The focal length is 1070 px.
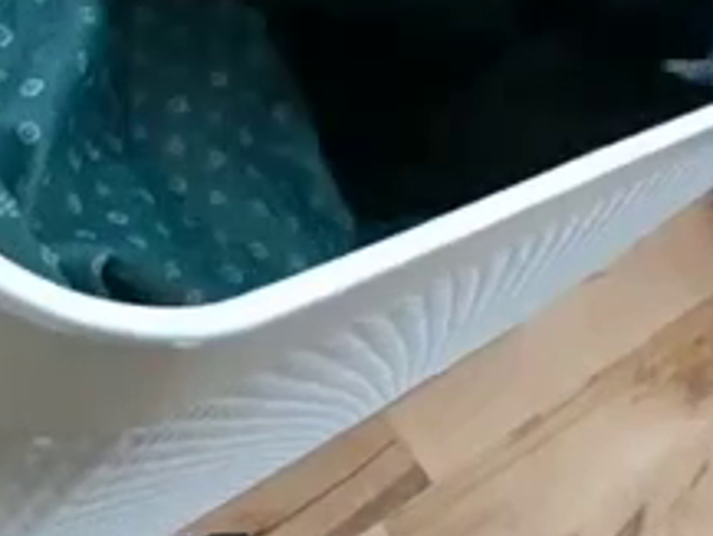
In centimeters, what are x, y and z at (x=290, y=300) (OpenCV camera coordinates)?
(-0.6, 0.3, 9.7)

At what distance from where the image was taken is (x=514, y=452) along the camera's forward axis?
42.2 centimetres

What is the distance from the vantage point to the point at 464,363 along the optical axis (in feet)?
1.43

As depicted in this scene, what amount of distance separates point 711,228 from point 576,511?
0.799ft

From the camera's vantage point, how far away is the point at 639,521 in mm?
437

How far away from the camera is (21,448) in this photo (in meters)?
0.11

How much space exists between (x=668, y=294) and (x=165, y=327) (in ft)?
1.60

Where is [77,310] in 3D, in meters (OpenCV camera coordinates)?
(-0.022, 0.004, 0.085)

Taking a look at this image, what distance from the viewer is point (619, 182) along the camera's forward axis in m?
0.16

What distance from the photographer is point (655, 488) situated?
45.4 centimetres

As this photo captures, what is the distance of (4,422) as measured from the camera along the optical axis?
10.1cm

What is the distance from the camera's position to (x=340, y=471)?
373mm

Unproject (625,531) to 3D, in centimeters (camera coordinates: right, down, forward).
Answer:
(11.2, 10.9, 43.0)

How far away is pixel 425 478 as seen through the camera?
391 mm
